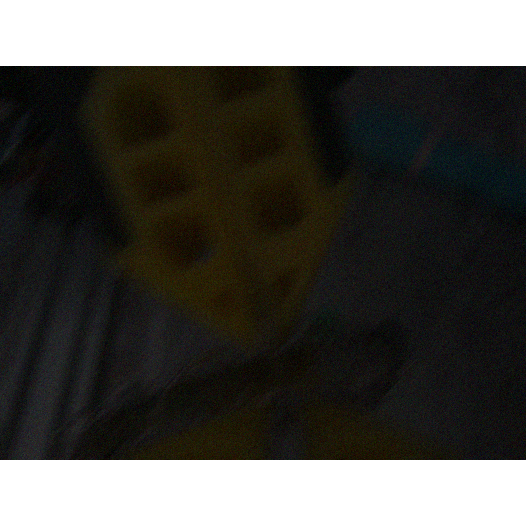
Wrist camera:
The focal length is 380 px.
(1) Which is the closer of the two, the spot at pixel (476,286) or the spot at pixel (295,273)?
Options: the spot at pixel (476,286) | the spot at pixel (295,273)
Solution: the spot at pixel (295,273)
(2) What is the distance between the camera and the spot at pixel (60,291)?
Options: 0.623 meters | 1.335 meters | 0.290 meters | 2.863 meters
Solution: 0.290 meters
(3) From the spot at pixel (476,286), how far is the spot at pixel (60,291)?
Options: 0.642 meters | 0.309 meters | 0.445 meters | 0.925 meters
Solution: 0.309 meters
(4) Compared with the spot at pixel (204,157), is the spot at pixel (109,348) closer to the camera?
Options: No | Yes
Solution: No
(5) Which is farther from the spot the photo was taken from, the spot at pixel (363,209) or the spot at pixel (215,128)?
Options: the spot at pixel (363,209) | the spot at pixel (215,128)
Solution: the spot at pixel (363,209)
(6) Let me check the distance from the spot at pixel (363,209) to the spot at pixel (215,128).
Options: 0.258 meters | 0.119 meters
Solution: 0.258 meters
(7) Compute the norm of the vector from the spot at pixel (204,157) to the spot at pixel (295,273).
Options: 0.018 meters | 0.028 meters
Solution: 0.028 meters
